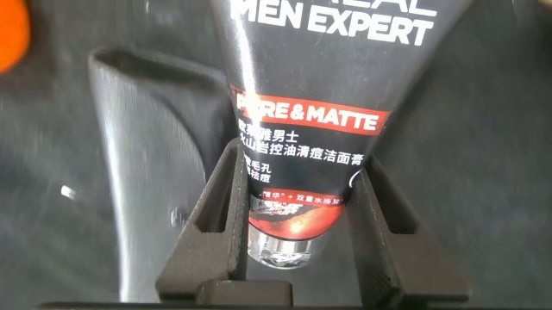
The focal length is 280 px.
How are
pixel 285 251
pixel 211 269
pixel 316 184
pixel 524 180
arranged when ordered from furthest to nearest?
1. pixel 524 180
2. pixel 285 251
3. pixel 316 184
4. pixel 211 269

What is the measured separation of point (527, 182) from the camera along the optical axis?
14.8cm

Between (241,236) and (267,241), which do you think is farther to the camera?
(267,241)

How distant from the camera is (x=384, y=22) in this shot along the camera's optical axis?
0.223 ft

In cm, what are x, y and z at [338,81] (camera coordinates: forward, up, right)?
(7.5, 2.1, 1.7)

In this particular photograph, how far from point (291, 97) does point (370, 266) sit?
2.16 inches

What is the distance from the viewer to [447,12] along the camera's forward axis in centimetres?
7.1

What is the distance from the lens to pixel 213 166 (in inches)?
6.42

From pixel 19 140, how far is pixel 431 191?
28.6cm

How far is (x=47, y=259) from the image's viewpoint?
0.813 ft

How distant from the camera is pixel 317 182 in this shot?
9.4cm

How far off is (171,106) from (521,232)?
0.679 ft

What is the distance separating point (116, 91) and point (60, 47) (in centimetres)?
7.7

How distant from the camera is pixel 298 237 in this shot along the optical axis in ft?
0.37

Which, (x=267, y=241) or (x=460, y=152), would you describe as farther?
(x=460, y=152)

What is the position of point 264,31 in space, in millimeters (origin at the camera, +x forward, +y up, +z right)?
(70, 32, -2)

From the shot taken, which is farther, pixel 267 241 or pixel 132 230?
pixel 132 230

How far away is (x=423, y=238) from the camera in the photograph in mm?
76

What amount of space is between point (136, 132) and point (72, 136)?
0.09 metres

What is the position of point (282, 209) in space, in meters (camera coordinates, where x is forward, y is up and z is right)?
(0.102, -0.019, 0.003)

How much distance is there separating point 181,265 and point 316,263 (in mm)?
146

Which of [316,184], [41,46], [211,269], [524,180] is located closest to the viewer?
[211,269]

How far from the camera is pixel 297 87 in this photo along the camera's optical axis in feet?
0.25
